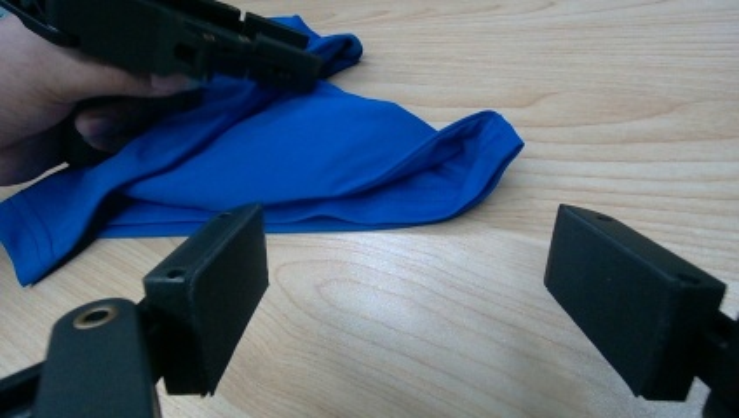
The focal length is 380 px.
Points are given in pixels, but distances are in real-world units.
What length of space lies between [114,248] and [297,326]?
118 mm

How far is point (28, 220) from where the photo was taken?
0.202m

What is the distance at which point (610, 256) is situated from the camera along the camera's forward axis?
0.075 metres

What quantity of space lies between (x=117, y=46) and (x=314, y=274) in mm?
129

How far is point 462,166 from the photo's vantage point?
6.13 inches

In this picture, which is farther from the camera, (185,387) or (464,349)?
(464,349)

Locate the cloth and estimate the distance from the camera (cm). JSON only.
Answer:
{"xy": [332, 164], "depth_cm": 16.5}

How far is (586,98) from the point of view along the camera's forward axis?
17.4 cm

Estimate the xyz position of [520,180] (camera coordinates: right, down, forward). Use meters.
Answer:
(0.061, -0.011, 0.153)

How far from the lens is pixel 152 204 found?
19.8cm

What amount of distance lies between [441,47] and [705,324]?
211mm

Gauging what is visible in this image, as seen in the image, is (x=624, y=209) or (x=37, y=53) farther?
(x=37, y=53)

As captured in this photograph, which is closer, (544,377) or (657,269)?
(657,269)

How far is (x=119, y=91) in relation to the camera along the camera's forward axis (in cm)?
18.3

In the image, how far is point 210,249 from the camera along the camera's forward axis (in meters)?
0.074

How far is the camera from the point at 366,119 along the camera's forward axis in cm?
17.6

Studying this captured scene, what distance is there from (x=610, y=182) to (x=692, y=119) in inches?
1.86

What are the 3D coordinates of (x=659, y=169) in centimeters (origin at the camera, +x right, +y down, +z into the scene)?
(10.8, -1.4, 13.9)
